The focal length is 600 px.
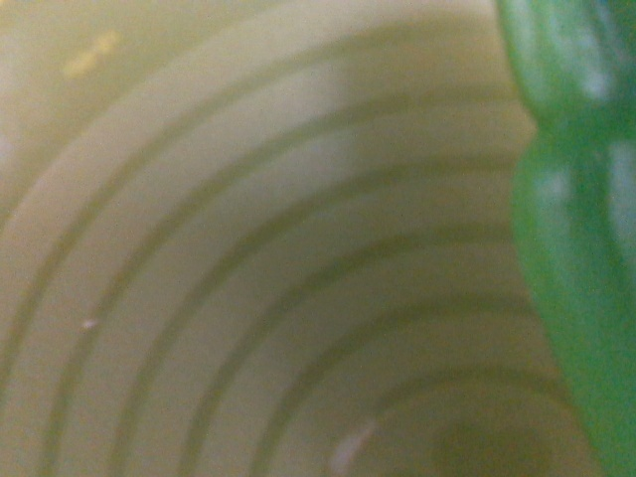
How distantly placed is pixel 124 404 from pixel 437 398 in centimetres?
3.2

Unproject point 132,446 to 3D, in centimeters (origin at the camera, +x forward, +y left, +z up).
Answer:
(6.1, 1.9, -2.1)

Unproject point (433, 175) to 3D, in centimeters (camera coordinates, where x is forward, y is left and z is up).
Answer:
(6.1, -1.2, 0.7)

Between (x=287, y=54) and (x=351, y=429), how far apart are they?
39mm

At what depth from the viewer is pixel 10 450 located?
0.062 metres

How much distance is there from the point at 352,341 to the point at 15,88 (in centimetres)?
4.3

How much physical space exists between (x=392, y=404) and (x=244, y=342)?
0.016 metres

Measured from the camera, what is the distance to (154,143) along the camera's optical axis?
0.204 ft

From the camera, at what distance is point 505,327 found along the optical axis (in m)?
0.061

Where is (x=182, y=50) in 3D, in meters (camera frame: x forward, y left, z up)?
(0.062, 0.014, 0.019)

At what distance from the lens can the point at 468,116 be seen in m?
0.061

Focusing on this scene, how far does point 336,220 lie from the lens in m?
0.062

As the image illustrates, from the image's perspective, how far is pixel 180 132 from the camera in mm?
62

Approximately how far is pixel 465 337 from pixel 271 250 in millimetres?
21

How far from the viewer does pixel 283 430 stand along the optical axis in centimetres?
6.1

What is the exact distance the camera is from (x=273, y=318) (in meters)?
0.061

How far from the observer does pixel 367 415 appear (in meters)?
0.061
